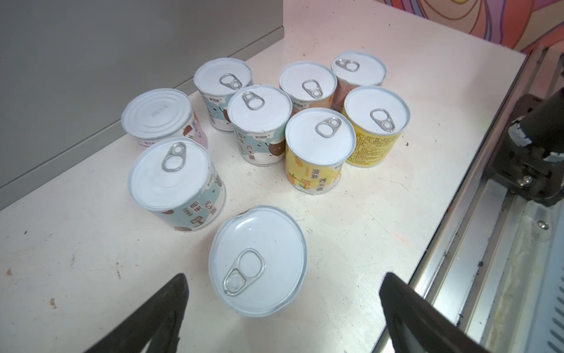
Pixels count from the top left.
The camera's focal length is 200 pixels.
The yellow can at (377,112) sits 20.9 cm from the gripper's fingertips.
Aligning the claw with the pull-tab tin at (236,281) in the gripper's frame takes 3.4 cm left and 4.2 cm down.
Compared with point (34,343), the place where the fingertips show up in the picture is higher.
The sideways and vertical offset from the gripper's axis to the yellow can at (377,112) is 11.1 cm right and 4.4 cm up.
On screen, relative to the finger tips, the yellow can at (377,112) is higher.
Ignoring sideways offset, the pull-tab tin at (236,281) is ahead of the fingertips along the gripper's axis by 3.4 cm.
